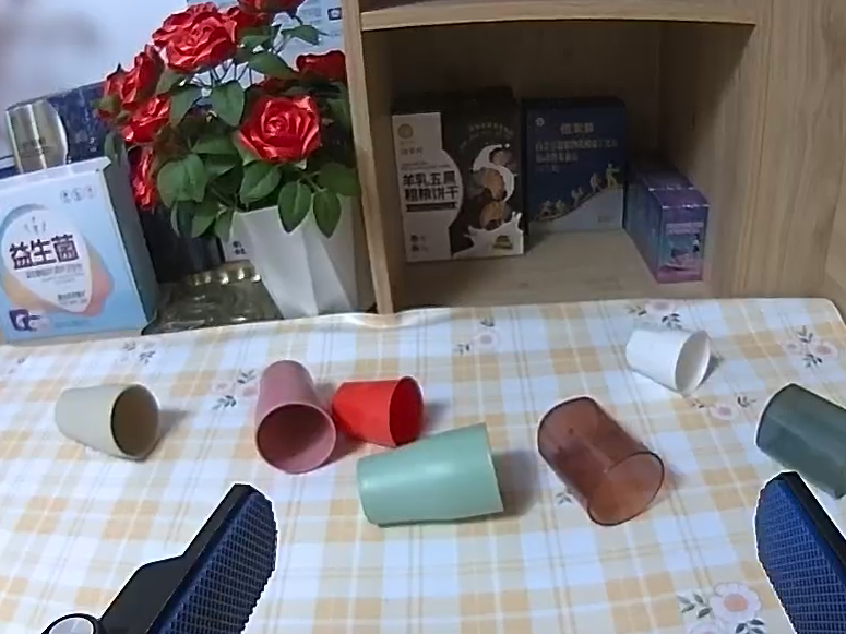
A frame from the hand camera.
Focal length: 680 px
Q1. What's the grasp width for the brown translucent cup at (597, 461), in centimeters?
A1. Around 6.3 cm across.

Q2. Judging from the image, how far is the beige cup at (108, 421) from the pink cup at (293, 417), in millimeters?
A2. roughly 178 mm

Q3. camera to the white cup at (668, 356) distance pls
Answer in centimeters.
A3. 63.4 cm or so.

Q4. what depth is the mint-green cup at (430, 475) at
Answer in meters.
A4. Roughly 0.487 m from the viewpoint.

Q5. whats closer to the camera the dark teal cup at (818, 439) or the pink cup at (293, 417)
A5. The dark teal cup sits closer.

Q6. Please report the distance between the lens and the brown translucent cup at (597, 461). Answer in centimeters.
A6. That's 48.8 cm.

